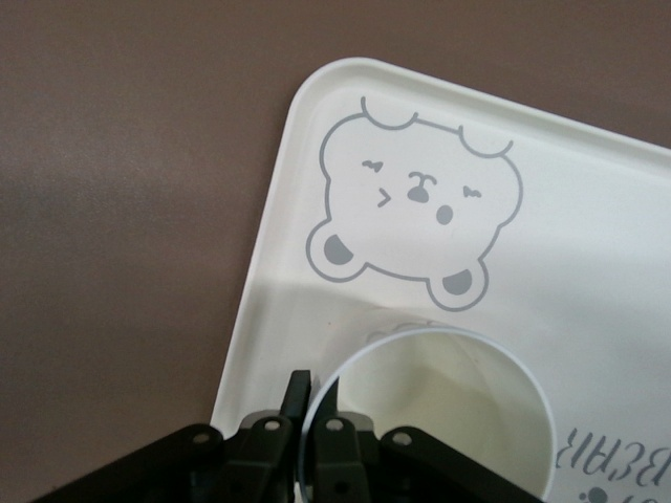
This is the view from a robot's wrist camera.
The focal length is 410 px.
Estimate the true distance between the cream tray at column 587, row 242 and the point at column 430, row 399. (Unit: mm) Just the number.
114
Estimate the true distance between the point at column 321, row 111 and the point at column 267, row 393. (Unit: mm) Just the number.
140
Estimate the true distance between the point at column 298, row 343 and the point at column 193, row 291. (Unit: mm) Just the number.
58
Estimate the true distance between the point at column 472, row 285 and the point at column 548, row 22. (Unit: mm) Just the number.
137
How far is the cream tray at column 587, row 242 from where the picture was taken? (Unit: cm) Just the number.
20.8
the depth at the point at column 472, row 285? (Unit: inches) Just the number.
8.1
